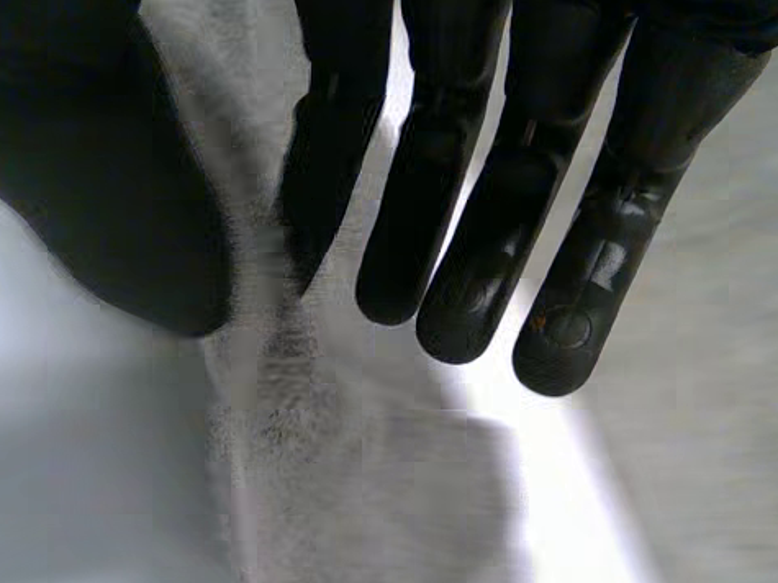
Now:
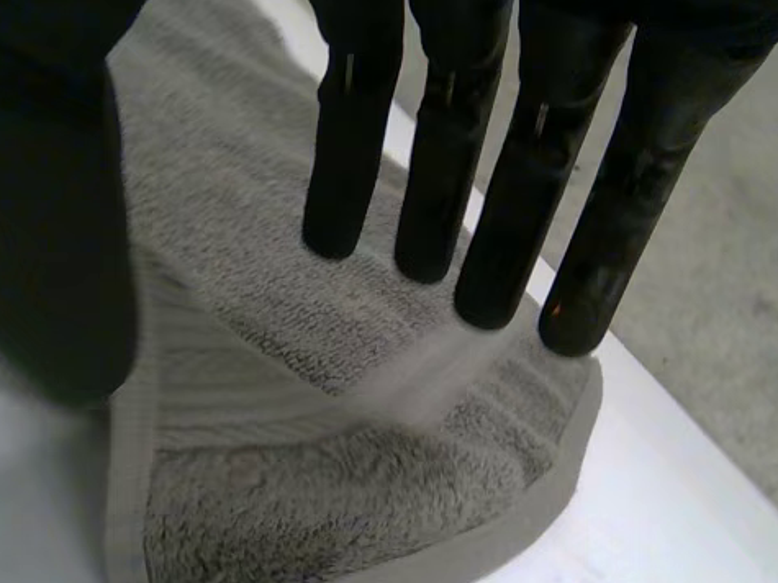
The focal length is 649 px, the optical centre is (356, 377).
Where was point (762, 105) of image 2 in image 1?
out of view
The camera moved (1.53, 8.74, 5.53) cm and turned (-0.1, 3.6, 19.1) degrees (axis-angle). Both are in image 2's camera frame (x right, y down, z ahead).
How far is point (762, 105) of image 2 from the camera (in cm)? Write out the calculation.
Same point in image 1: out of view, so can't triangulate
Depth ≈ 51.2 cm
